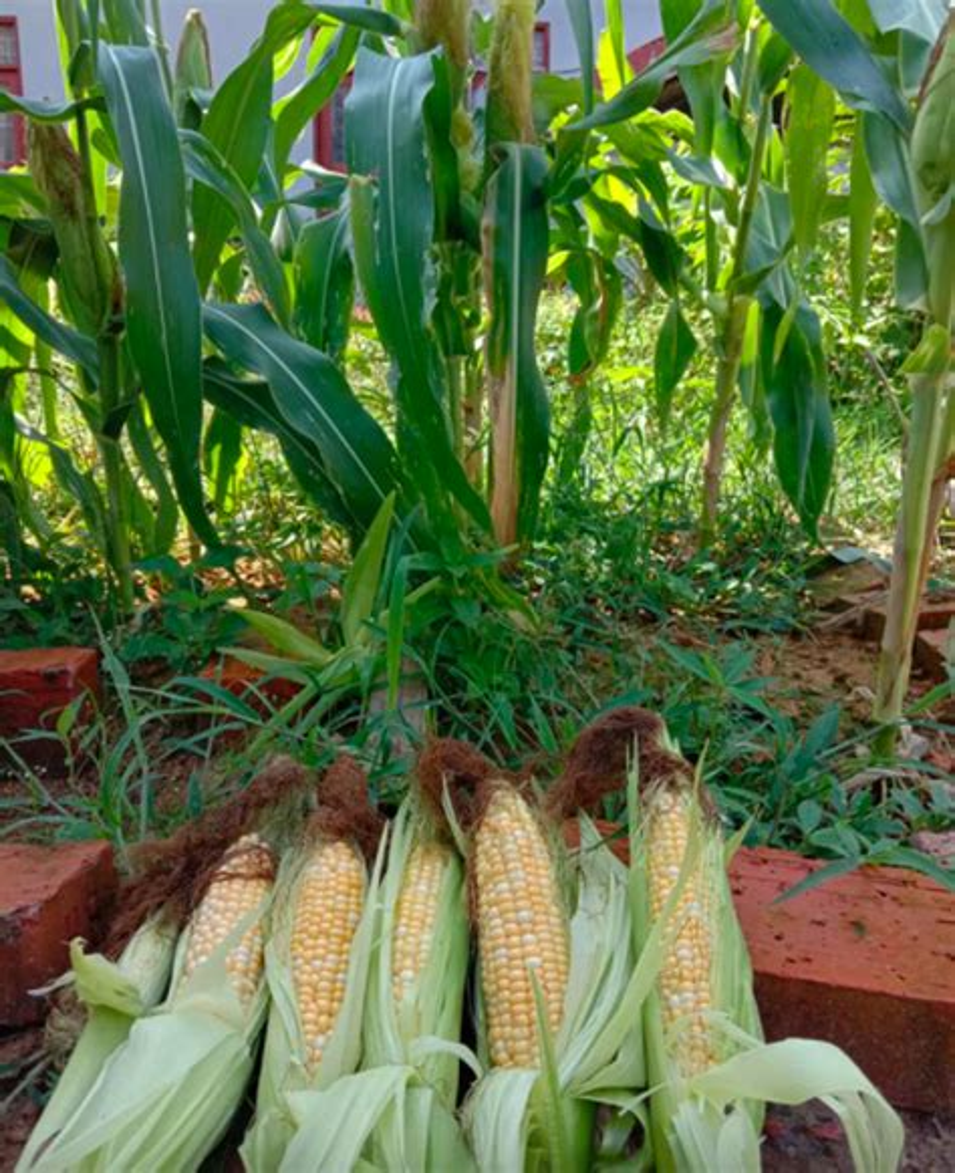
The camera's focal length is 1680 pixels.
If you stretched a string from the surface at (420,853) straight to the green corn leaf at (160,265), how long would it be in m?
Approximately 0.66 meters.
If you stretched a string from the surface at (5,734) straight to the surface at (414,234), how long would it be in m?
Approximately 0.67 meters.
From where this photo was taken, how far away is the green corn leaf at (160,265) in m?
Approximately 1.61 meters.
